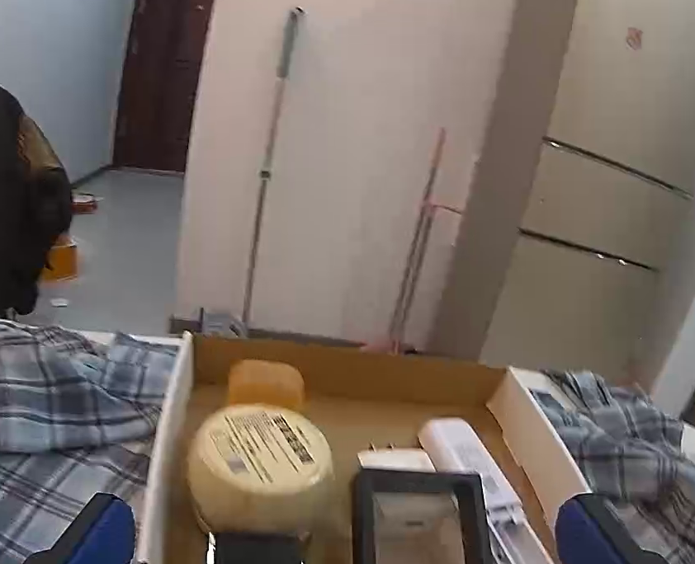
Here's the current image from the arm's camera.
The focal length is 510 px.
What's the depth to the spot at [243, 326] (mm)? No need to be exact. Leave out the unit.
1762
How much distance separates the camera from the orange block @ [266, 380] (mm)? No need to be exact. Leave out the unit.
265
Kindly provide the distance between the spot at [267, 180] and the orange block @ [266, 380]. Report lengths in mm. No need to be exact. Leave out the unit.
1412
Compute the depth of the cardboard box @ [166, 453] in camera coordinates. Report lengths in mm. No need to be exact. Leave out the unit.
230
